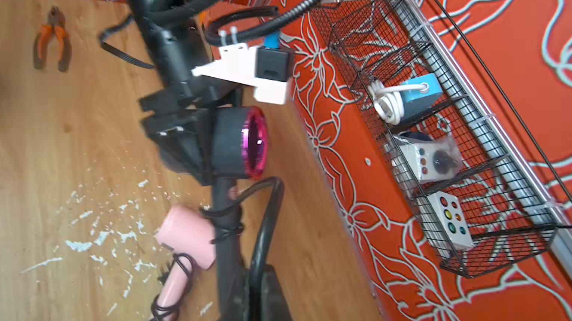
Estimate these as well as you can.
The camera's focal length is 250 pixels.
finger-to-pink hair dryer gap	382 mm
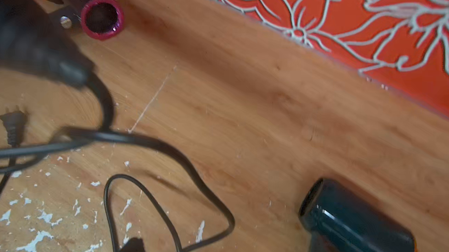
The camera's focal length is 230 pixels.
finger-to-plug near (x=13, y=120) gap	388 mm
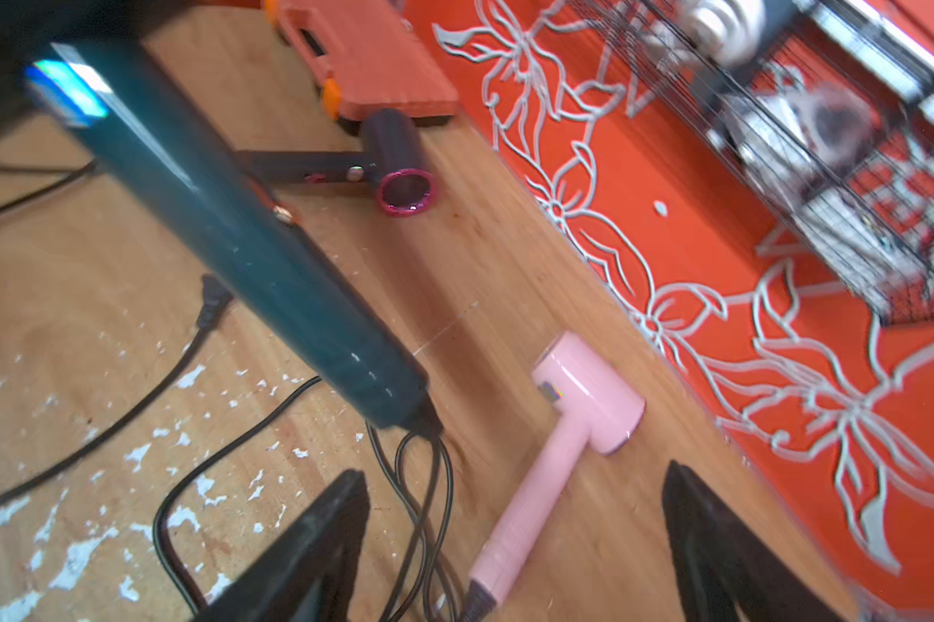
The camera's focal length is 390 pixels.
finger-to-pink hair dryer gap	324 mm
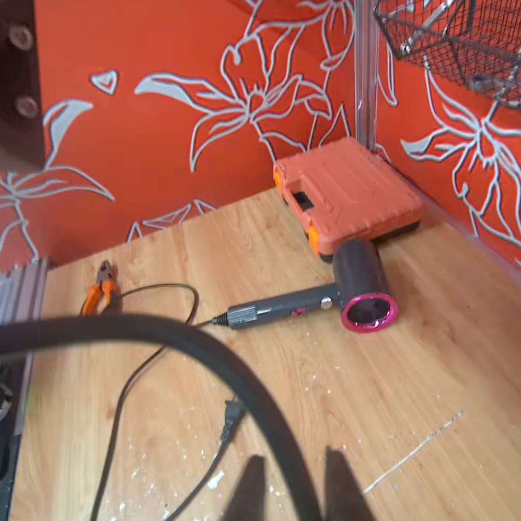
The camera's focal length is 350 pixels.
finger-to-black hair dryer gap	369 mm
